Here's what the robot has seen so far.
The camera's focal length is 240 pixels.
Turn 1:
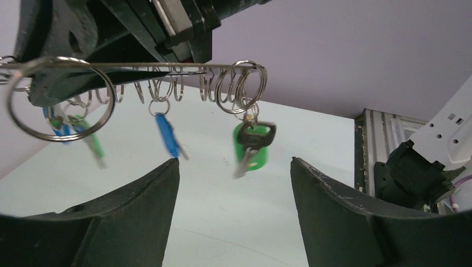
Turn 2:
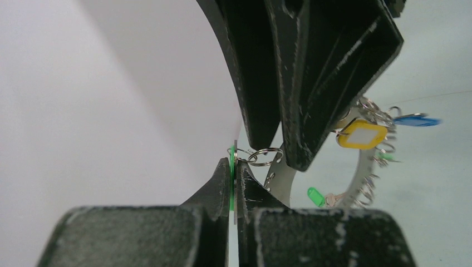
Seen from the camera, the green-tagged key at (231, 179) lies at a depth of 109 mm.
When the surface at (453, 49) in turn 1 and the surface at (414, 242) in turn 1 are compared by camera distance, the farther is the surface at (453, 49) in turn 1.
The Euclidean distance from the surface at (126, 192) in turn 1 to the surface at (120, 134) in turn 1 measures 574 mm.
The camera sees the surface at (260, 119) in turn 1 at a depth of 649 mm.
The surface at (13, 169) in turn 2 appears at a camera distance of 519 mm.
